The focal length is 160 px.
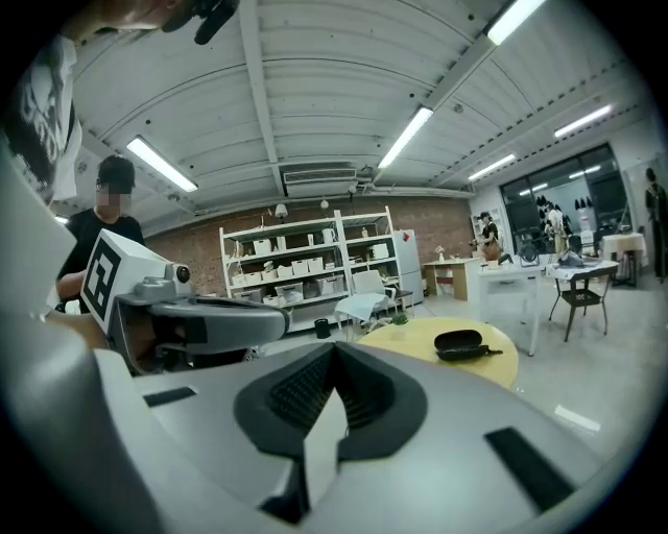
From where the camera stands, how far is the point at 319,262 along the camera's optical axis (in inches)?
100.05

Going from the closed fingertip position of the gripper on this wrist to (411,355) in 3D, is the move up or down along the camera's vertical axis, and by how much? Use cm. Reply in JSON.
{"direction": "down", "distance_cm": 26.3}

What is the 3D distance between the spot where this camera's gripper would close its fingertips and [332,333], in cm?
252.3

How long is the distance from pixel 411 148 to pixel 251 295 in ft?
12.13

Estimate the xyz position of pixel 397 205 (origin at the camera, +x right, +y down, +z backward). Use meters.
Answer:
(1.523, -1.399, -3.506)

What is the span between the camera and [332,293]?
2.53 meters

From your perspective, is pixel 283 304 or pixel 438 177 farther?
pixel 438 177

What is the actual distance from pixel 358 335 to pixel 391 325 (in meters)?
1.58

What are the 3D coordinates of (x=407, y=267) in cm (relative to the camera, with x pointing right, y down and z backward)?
(140.1, 6.5, -282.4)

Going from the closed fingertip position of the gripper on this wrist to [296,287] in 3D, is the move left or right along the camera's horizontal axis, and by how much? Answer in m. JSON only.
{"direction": "left", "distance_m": 0.548}

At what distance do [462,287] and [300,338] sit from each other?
2.99 metres

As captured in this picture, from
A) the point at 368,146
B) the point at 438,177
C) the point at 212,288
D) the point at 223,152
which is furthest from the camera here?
the point at 438,177

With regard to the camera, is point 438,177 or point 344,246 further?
point 438,177

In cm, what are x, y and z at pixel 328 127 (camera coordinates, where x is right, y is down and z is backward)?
(-7.2, -179.8, -168.9)

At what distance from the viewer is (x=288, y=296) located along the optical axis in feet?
7.54

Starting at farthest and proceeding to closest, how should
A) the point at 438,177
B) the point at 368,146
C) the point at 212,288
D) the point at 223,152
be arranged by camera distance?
1. the point at 438,177
2. the point at 212,288
3. the point at 368,146
4. the point at 223,152

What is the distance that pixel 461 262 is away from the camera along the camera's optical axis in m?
2.36

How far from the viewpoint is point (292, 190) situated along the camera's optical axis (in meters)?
2.64

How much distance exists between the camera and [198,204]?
8.919 feet

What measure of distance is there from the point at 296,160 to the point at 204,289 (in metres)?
3.04

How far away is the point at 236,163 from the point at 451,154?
396.1 centimetres

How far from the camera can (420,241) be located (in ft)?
11.69

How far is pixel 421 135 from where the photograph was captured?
1882 mm

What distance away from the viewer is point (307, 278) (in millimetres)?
2760

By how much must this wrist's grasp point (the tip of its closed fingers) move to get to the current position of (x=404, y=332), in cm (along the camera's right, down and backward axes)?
(32.0, 24.9, -52.5)

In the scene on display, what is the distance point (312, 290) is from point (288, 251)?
74.1 centimetres
